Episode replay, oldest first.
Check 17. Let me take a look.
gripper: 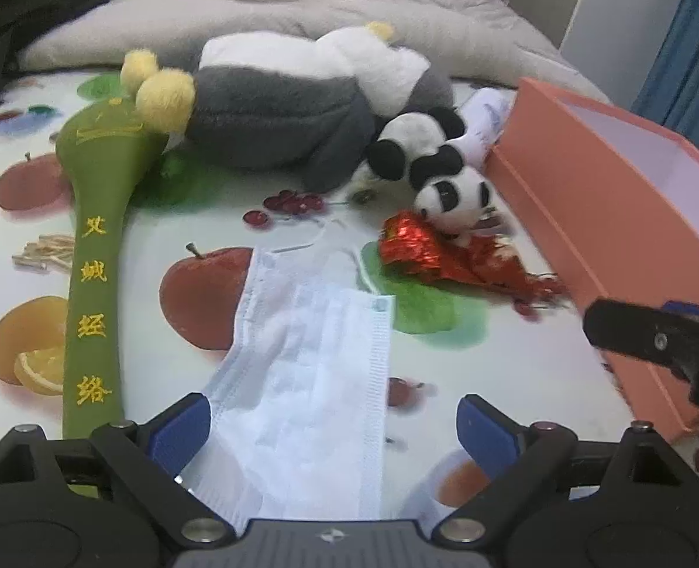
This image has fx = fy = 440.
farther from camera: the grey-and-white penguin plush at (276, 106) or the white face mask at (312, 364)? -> the grey-and-white penguin plush
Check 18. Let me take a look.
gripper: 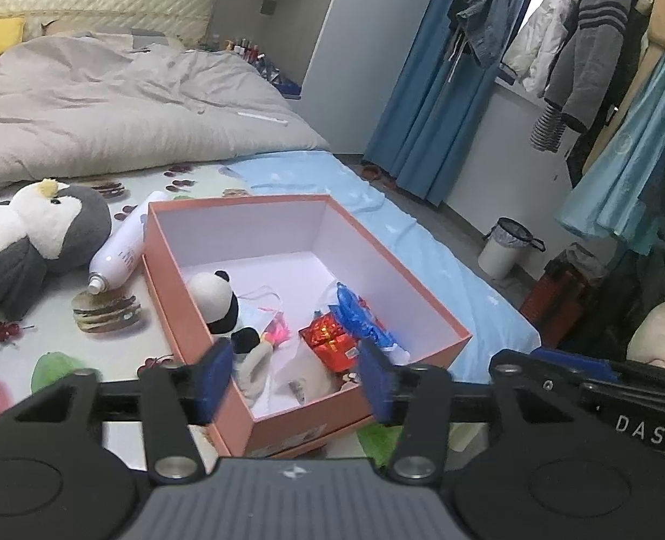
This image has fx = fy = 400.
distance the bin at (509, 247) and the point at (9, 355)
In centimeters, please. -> about 220cm
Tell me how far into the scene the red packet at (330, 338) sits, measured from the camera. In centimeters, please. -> about 54cm
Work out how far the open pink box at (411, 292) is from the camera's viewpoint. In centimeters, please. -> about 56cm
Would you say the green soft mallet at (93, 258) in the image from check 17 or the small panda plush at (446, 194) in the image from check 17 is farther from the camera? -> the small panda plush
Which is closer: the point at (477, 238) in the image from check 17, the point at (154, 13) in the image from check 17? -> the point at (477, 238) in the image from check 17
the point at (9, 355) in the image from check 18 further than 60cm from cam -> no
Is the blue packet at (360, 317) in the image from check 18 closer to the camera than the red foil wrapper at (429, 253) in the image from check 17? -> no
